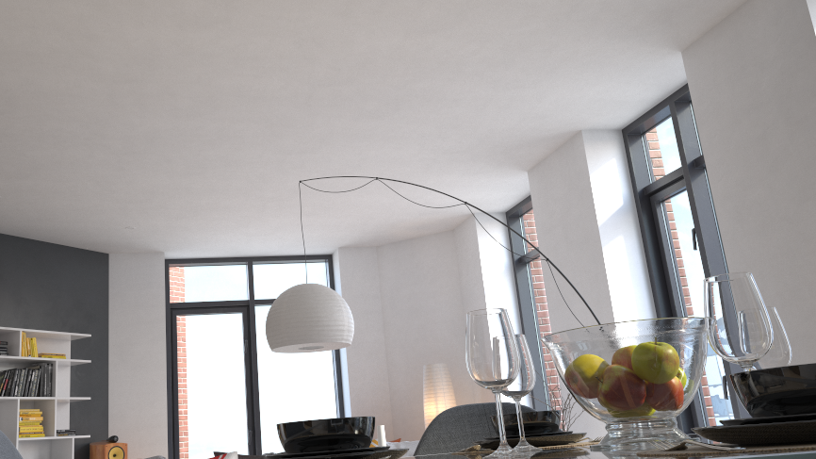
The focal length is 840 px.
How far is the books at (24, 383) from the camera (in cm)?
752.9
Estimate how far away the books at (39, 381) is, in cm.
774.4
